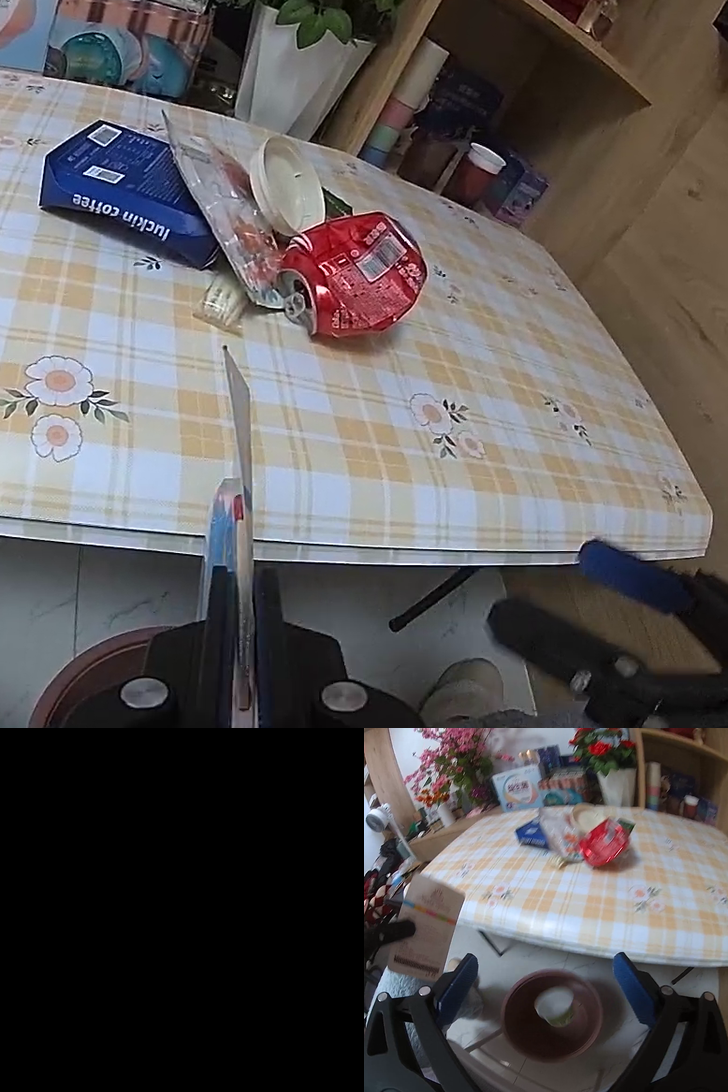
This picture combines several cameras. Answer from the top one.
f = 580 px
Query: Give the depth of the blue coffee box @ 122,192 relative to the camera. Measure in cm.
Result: The blue coffee box @ 122,192 sits about 37.5 cm away.
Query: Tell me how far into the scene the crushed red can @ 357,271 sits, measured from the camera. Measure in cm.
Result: 43.0 cm.
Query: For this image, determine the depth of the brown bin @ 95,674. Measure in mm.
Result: It's roughly 396 mm from the lens.
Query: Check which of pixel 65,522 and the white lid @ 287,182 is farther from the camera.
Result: It's the white lid @ 287,182.
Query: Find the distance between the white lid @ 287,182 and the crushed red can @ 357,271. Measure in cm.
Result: It comes to 12.2 cm.
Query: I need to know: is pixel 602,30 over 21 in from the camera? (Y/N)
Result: Y
